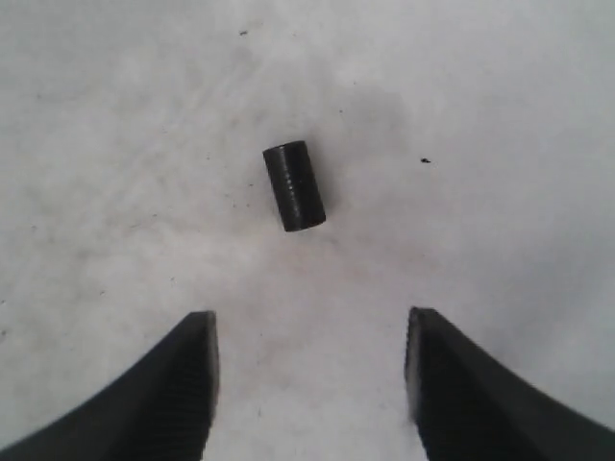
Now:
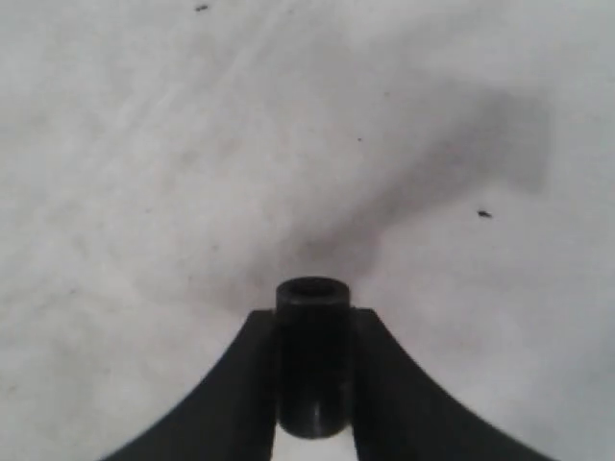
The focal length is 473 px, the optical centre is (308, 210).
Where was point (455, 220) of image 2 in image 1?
[406, 165]
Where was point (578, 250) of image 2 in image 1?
[490, 186]
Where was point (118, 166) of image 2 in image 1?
[190, 129]
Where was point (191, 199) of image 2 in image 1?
[234, 150]
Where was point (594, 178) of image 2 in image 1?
[493, 136]
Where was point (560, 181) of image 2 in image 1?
[471, 139]
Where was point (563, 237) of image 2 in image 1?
[479, 177]
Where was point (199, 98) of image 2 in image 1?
[240, 85]
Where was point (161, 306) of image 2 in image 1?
[214, 227]
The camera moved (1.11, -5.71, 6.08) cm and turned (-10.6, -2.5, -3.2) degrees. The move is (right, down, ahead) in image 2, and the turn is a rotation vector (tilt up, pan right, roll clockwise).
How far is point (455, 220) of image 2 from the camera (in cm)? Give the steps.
In image 1: (406, 165)
Lens distortion: small
Without the rotation = (406, 165) rotated by (10.6, 2.5, 3.2) degrees = (437, 80)
Disparity in y = 80 - 220 = -140 px
Pixels from centre = 80 - 210 = -130 px
Depth = (focal length * move down - pixels from centre * move ahead) / disparity = (473 * (-5.71) - (-130) * 6.08) / (-140) = (-2700.83 - (-790.4)) / (-140) = -1910.43 / (-140) = 13.6 cm
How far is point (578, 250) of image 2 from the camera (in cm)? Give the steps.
In image 1: (490, 186)
Lens distortion: small
Without the rotation = (490, 186) rotated by (10.6, 2.5, 3.2) degrees = (523, 107)
Disparity in y = 107 - 250 = -143 px
Pixels from centre = 107 - 210 = -103 px
Depth = (focal length * move down - pixels from centre * move ahead) / disparity = (473 * (-5.71) - (-103) * 6.08) / (-143) = (-2700.83 - (-626.24)) / (-143) = -2074.59 / (-143) = 14.5 cm
